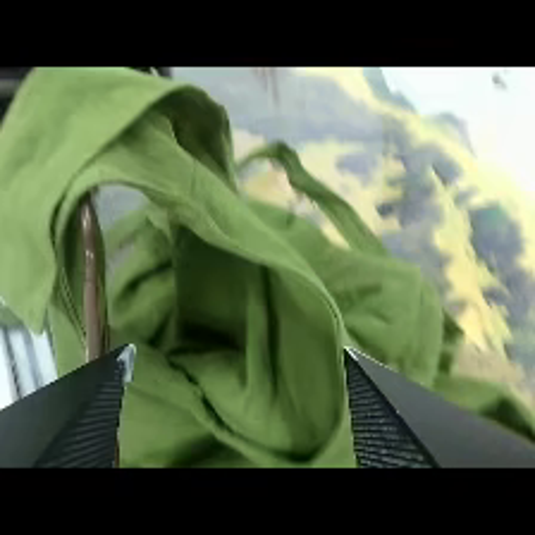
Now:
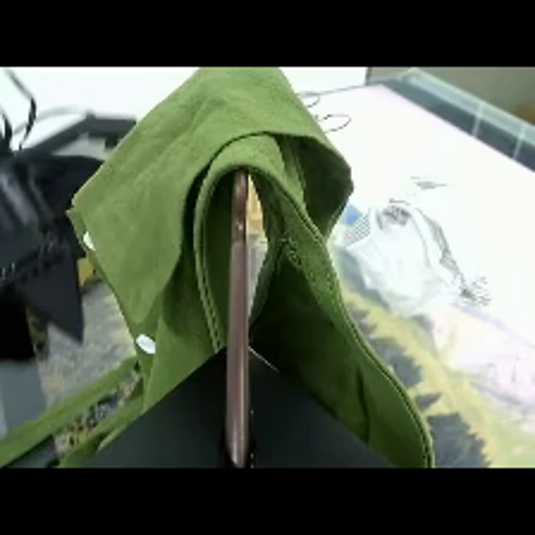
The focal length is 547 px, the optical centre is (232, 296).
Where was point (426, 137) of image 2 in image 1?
out of view
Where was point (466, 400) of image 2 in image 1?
[495, 192]
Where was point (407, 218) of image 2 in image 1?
out of view
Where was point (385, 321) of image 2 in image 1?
[411, 125]
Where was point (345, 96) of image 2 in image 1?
out of view
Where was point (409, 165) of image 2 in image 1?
out of view
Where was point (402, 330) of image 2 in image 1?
[429, 132]
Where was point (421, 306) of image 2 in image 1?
[450, 104]
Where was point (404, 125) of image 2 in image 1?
out of view
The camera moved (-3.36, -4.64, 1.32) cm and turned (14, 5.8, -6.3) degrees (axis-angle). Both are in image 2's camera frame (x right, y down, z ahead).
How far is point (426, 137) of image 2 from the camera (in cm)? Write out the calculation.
In image 1: out of view, so can't triangulate
Depth ≈ 102.1 cm
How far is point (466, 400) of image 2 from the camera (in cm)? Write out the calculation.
In image 1: (495, 192)
Lens distortion: small
With the camera's turn undone = (495, 192) rotated by (-14, -5.8, 6.3) degrees = (430, 353)
Parallax in y = 353 − 400 = -47 px
Pixels from centre = 353 − 296 = 57 px
Depth = (focal length × move down − pixels from centre × move ahead) ÷ parallax = (547 × (-4.64) − 57 × 1.32) ÷ (-47) = (-2538.08 − 75.24) ÷ (-47) = -2613.32 ÷ (-47) = 55.6 cm
